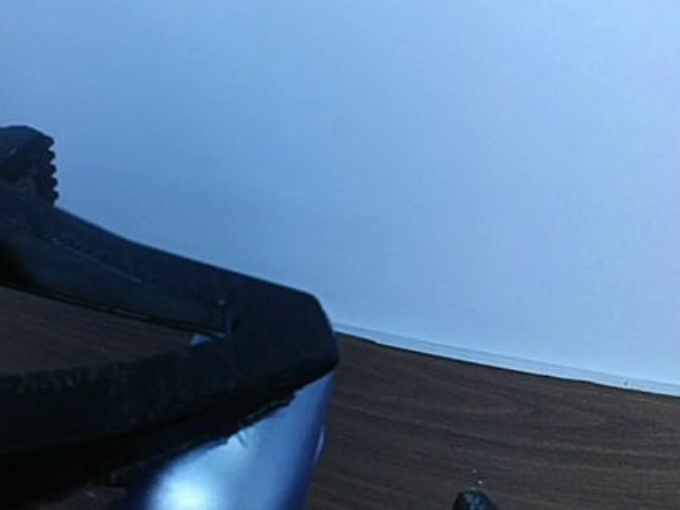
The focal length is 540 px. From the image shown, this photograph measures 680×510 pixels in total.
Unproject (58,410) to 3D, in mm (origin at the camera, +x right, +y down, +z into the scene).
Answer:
(-31, 18, 53)

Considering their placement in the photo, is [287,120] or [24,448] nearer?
[24,448]

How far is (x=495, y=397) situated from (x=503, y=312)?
0.086 m

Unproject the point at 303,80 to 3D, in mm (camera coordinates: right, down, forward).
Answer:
(-31, -154, 464)

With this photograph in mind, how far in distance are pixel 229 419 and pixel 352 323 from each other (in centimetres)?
50.0

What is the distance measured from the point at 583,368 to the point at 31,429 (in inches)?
21.72

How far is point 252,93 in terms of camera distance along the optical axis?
0.483m

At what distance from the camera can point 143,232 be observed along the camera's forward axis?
59.9 cm

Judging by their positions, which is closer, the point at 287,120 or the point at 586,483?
the point at 586,483

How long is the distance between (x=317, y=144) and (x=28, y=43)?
370 millimetres

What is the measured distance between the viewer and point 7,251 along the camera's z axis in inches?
2.85

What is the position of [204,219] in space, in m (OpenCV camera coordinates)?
(-0.144, -0.037, 0.564)

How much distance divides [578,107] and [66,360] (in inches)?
20.68

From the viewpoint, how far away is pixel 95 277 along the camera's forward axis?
0.074 metres

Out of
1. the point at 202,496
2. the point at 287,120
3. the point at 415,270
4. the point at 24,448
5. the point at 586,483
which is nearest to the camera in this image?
the point at 24,448

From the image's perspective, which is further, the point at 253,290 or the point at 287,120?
the point at 287,120

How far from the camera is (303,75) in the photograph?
1.515 feet

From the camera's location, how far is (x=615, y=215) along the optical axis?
0.438m

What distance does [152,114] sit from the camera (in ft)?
1.709

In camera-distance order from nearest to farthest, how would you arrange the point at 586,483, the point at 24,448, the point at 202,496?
the point at 24,448
the point at 202,496
the point at 586,483

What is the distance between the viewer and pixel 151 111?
521 millimetres

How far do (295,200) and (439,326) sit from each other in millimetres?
191

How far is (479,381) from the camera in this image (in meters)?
0.489
